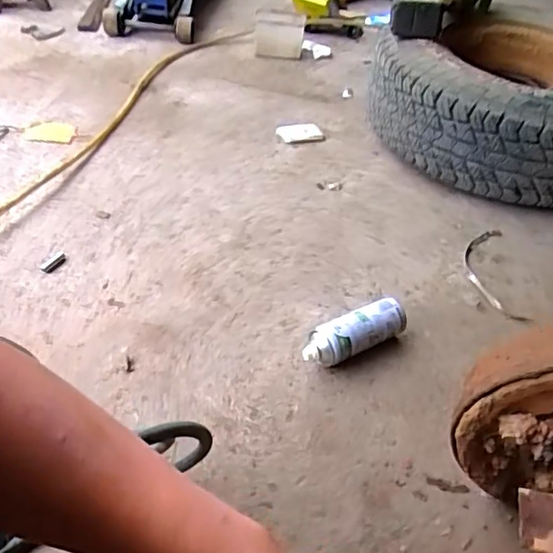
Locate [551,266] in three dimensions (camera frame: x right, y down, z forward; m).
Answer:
(0.556, -0.020, 1.102)

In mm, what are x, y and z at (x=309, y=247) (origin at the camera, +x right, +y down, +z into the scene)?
(65, -55, 1082)

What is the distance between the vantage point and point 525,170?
1.097 metres

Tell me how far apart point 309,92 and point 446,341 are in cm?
87.6

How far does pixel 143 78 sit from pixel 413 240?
0.882m

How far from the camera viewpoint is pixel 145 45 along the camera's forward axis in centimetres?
165.1

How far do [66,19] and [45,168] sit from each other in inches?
31.45

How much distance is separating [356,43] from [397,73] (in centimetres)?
62.1

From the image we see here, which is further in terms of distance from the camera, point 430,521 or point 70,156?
point 70,156

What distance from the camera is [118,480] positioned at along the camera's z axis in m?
0.299

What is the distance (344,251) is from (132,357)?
45.5 centimetres

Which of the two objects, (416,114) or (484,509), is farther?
(416,114)

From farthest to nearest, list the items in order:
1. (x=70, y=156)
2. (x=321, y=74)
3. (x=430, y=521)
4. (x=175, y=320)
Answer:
(x=321, y=74)
(x=70, y=156)
(x=175, y=320)
(x=430, y=521)

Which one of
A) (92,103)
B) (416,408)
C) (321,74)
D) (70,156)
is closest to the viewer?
(416,408)

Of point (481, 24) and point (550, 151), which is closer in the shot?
point (550, 151)

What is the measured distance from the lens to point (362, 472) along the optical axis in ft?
2.440

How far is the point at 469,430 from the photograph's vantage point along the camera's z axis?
63.4 centimetres

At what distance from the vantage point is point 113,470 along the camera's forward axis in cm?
30.1

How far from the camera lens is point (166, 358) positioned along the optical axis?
0.866 meters

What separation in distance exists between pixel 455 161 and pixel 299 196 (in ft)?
1.092

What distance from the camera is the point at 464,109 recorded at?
107.9cm

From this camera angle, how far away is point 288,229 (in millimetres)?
1114

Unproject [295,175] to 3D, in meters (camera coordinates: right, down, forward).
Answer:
(0.043, -0.226, 1.255)
